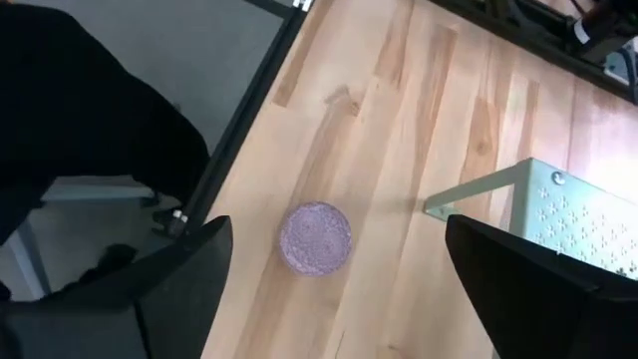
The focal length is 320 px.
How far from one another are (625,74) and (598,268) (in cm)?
55.9

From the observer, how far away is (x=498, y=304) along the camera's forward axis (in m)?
0.082

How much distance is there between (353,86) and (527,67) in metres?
0.262

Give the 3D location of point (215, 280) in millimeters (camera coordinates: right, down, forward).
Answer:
(-28, 28, 90)

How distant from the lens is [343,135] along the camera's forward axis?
0.342 meters

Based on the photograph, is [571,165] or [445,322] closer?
[445,322]

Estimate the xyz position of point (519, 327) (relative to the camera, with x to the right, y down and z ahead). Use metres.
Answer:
(0.048, 0.035, 0.075)

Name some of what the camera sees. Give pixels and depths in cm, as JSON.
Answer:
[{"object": "green perforated rack", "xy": [588, 224], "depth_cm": 21.5}, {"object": "bare worktop", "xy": [419, 109], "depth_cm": 37.4}]

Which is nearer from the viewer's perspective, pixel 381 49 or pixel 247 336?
pixel 247 336

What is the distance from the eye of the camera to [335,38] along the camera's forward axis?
1.224 feet

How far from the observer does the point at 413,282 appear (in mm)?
315

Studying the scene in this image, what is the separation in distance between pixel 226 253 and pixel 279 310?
0.665ft

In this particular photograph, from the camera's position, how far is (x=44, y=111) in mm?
426

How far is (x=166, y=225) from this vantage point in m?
0.238

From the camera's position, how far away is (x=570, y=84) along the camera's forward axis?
447 millimetres

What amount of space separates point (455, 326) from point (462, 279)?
258 millimetres

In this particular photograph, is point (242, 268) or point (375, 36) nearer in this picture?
point (242, 268)

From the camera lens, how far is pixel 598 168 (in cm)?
41.6
